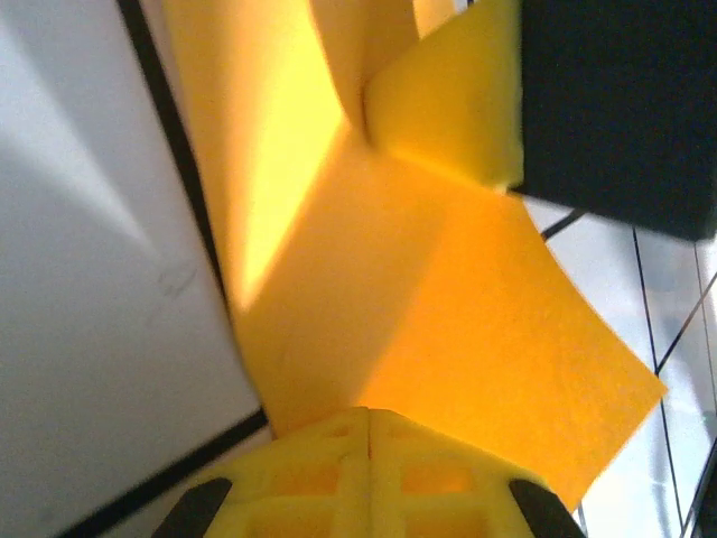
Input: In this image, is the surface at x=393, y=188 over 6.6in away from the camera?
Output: No
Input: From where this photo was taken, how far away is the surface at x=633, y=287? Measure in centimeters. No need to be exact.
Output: The surface at x=633, y=287 sits about 21cm away.
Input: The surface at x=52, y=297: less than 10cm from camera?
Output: Yes
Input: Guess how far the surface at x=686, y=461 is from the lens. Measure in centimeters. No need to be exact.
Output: The surface at x=686, y=461 sits about 26cm away.
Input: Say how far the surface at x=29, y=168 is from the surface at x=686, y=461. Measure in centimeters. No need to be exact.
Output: They're about 33cm apart.
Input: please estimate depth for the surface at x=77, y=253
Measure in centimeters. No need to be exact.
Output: Roughly 6cm from the viewpoint.
